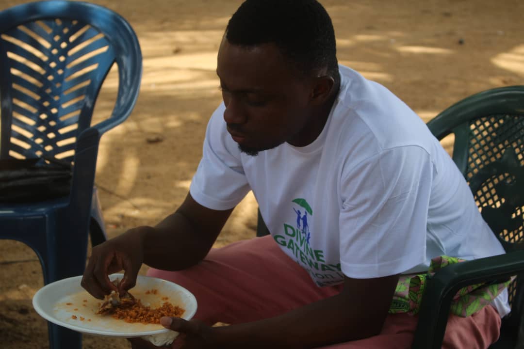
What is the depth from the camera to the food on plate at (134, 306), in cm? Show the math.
Opposite edges: (101, 303), (182, 315)
Actual span across the line of sight: about 13.1 cm
Span in the image = sqrt((182 - 101)^2 + (315 - 303)^2) = 82 px
Focal length: about 1450 px
Depth = focal length * actual span / span in the image = 1450 * 13.1 / 82 = 231.6 cm
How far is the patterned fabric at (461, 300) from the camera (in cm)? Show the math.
Opposite edges: (397, 282), (507, 287)
Actual span across the line of sight: about 17.1 cm
Span in the image = sqrt((507 - 397)^2 + (287 - 282)^2) = 110 px
Depth = focal length * actual span / span in the image = 1450 * 17.1 / 110 = 225.4 cm
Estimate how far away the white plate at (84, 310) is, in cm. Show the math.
Opposite edges: (32, 305), (197, 305)
Actual span across the line of sight: about 26.5 cm
Span in the image = 197 - 32 = 165 px
Depth = focal length * actual span / span in the image = 1450 * 26.5 / 165 = 232.9 cm
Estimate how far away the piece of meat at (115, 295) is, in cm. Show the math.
Opposite edges: (101, 303), (136, 303)
Actual span across the line of sight: about 5.7 cm
Span in the image = 136 - 101 = 35 px
Depth = focal length * actual span / span in the image = 1450 * 5.7 / 35 = 236.1 cm
